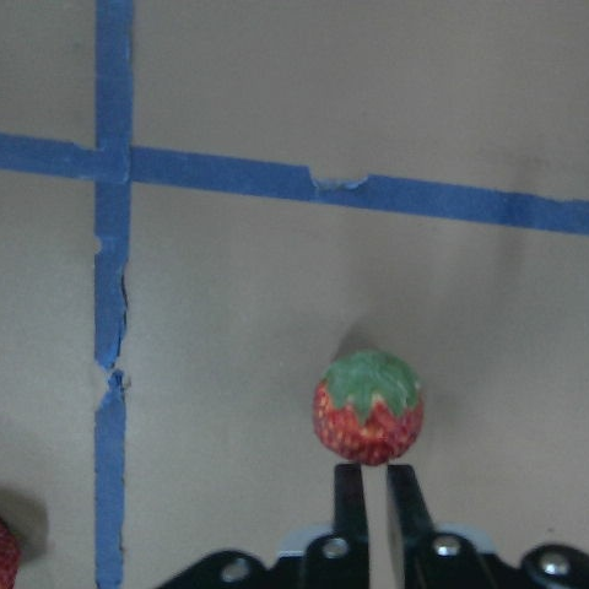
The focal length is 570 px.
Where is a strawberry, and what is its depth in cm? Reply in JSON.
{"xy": [368, 405], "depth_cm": 15.4}
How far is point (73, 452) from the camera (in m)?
0.185
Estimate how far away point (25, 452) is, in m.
0.185
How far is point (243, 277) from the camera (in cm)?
16.7
